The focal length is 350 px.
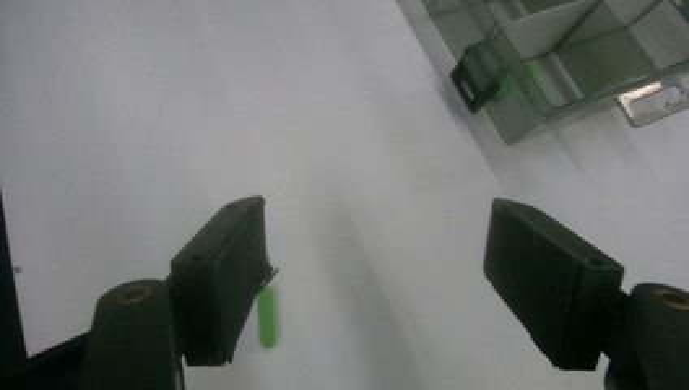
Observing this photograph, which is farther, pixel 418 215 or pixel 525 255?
pixel 418 215

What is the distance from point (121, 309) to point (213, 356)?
20 mm

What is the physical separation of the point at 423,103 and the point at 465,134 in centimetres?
2.9

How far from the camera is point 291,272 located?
0.540ft

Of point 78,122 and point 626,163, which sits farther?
point 626,163

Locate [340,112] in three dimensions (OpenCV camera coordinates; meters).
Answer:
(-0.002, -0.044, 0.192)

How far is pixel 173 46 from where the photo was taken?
0.638 ft

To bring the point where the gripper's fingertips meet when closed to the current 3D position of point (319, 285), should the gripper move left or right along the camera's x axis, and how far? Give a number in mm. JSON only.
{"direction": "left", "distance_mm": 20}

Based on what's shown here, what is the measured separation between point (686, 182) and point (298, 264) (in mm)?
222

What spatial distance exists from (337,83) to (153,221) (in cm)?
11.8

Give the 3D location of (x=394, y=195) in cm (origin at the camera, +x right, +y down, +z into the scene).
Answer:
(2.6, 0.1, 18.0)

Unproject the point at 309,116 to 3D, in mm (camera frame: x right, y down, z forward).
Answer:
(-18, -42, 189)

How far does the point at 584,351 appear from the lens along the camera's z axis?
0.070 m

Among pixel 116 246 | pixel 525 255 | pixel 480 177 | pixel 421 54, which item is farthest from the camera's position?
pixel 421 54

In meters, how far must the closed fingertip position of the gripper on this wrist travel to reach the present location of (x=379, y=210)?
0.065

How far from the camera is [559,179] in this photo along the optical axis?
0.192m

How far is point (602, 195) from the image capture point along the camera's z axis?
0.192 metres

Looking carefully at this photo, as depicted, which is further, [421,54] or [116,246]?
[421,54]

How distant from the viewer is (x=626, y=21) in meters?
0.222

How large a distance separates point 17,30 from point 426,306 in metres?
0.256

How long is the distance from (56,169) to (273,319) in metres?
0.127

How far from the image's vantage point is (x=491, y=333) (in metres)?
0.164

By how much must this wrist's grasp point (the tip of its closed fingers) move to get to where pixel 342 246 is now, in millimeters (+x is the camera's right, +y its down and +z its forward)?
(-10, 18, 58)

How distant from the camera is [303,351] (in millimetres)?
155

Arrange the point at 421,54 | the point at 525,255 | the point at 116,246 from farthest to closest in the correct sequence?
the point at 421,54, the point at 116,246, the point at 525,255

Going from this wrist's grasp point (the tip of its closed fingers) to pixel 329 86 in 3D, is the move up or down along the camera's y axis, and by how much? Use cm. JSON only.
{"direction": "up", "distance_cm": 6.6}

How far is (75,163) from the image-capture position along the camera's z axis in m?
0.170
